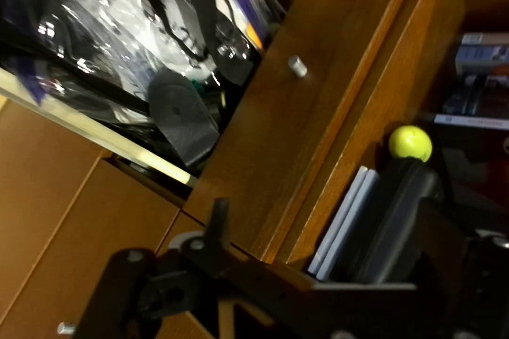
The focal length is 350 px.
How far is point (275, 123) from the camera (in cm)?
33.1
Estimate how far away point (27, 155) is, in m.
0.687
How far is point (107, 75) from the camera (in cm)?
32.1
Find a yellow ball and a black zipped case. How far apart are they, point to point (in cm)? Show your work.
Yellow ball: at (410, 144), depth ≈ 32.0 cm
Black zipped case: at (393, 221), depth ≈ 27.7 cm
Gap across the image ≈ 7.3 cm
Depth gap = 32.0 - 27.7 = 4.3 cm
Total distance = √(gap across the image² + depth gap²) = √(7.3² + 4.3²) = 8.5 cm
